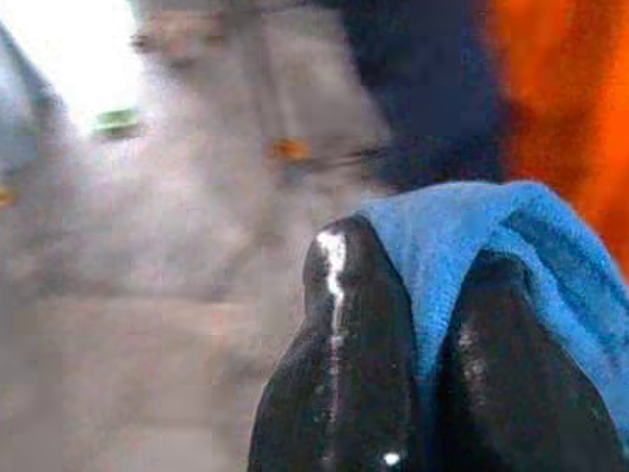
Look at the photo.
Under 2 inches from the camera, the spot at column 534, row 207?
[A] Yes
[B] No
B
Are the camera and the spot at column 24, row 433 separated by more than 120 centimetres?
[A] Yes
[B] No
B
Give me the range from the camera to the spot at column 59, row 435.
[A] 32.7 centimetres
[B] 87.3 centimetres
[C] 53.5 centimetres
B
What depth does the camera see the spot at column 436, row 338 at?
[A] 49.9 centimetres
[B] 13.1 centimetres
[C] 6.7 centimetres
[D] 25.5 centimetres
C
